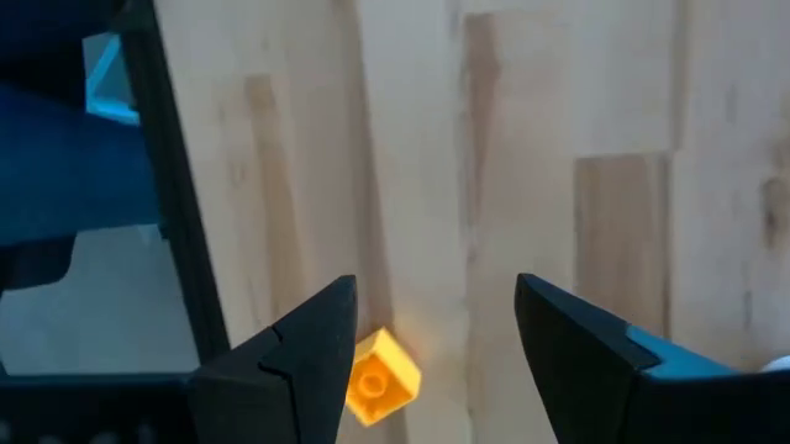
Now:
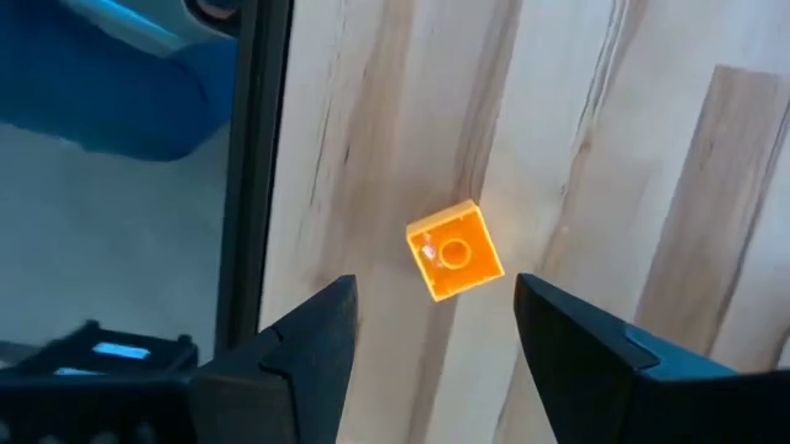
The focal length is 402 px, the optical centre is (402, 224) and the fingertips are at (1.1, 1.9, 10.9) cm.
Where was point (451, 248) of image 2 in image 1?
[369, 381]
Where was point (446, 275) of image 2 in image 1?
[372, 402]
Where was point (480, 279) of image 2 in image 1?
[399, 403]
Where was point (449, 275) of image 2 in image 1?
[375, 402]
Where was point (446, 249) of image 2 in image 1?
[365, 382]
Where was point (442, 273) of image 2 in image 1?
[369, 400]
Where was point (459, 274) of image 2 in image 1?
[382, 400]
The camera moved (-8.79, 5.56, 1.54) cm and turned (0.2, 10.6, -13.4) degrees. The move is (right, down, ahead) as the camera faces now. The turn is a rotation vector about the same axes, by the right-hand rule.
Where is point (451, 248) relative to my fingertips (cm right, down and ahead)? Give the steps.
Same point in image 1: (369, 381)
Lens distortion: small
Without the rotation = (369, 381) rotated by (-0.2, -10.6, 13.4) degrees = (255, 368)
Disparity in x = 255 - 451 = -196 px
Pixels from centre = 255 - 402 = -147 px
Depth = (focal length · move right - pixels from centre · move ahead) / disparity = (402 · (-8.79) - (-147) · 1.54) / (-196) = (-3533.58 - (-226.38)) / (-196) = -3307.2 / (-196) = 16.9 cm
Right of the camera = (x - centre x) · depth / focal length = (451 - 402) · 16.9 / 402 = 2.1 cm
Down from the camera = (y - centre y) · depth / focal length = (248 - 224) · 16.9 / 402 = 1.0 cm
From the fingertips = (right, down, depth) - fingertips = (2.1, 1.0, 16.9) - (1.1, 1.9, 10.9) = (1.0, -0.9, 6.0) cm
Would closing now pinch that exact spot? no
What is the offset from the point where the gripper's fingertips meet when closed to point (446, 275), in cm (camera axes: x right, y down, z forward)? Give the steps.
Same point in image 1: (372, 402)
Lens distortion: small
Without the rotation = (372, 402) rotated by (-0.2, -10.6, 13.4) degrees = (253, 390)
Disparity in x = 253 - 446 = -193 px
Pixels from centre = 253 - 402 = -149 px
Depth = (focal length · move right - pixels from centre · move ahead) / disparity = (402 · (-8.79) - (-149) · 1.54) / (-193) = (-3533.58 - (-229.46)) / (-193) = -3304.12 / (-193) = 17.1 cm
Right of the camera = (x - centre x) · depth / focal length = (446 - 402) · 17.1 / 402 = 1.9 cm
Down from the camera = (y - centre y) · depth / focal length = (275 - 224) · 17.1 / 402 = 2.2 cm
From the fingertips = (right, down, depth) - fingertips = (1.9, 2.2, 17.1) - (1.1, 1.9, 10.9) = (0.8, 0.3, 6.2) cm
Would closing now pinch that exact spot? no
